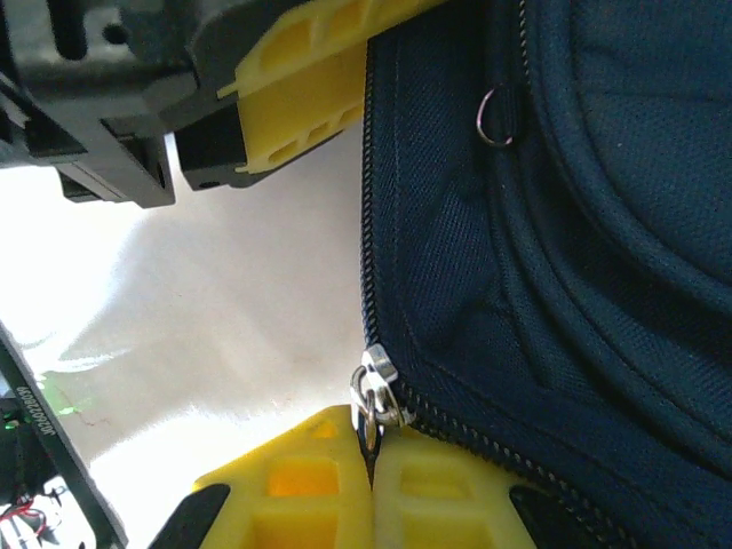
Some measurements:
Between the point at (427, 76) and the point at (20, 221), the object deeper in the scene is the point at (20, 221).
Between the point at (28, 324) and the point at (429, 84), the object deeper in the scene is the point at (28, 324).
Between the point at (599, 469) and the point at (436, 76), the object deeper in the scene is the point at (436, 76).
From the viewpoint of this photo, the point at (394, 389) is 7.8 cm away.
